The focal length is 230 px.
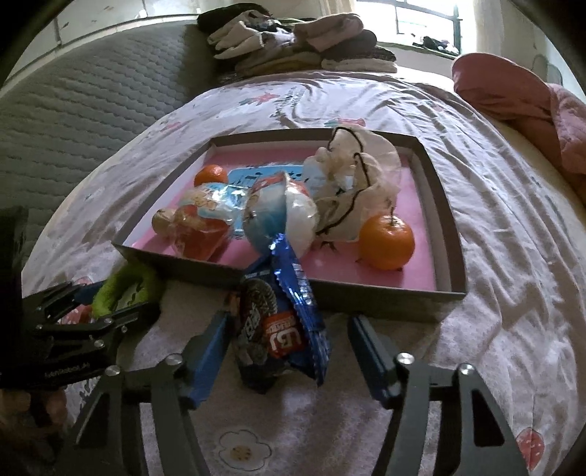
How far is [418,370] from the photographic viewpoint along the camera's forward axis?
2.48 inches

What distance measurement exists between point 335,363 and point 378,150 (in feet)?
0.521

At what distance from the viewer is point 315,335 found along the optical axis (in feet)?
0.287

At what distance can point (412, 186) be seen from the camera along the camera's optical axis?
0.200 m

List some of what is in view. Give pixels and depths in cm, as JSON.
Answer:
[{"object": "cookie packet", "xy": [278, 322], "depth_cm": 8.9}, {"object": "pouch", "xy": [361, 172], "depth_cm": 15.3}]

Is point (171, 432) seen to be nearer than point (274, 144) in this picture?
Yes

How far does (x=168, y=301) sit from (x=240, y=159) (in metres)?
0.218

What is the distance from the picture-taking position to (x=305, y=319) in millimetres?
87

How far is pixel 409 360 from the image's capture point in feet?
0.229

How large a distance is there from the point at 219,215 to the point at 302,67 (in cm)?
116.9

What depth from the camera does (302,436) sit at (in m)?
0.094

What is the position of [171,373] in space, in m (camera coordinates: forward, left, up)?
(0.063, 0.042, -0.041)

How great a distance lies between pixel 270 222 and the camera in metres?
0.126

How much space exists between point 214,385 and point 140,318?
0.242 ft

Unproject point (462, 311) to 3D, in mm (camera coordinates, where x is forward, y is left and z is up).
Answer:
(119, -119, -38)

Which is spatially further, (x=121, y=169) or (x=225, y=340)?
(x=121, y=169)

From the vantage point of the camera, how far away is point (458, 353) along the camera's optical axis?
102 millimetres

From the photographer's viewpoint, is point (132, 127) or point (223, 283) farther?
point (132, 127)
